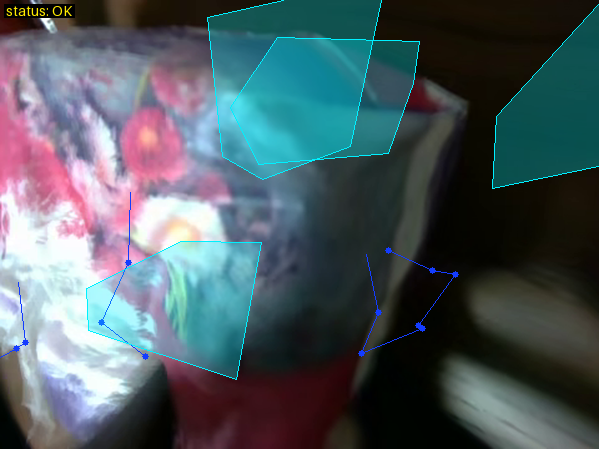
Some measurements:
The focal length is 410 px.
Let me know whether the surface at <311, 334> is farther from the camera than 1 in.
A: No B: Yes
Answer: B: Yes
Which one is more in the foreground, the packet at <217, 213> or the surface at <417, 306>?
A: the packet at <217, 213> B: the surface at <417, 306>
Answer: A: the packet at <217, 213>
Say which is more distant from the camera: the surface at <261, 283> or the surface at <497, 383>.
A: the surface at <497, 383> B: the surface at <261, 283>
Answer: A: the surface at <497, 383>
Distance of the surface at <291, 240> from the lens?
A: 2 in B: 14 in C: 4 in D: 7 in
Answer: A: 2 in
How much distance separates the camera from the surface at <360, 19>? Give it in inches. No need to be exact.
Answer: 4 in
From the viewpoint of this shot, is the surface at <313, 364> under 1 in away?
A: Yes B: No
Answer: B: No
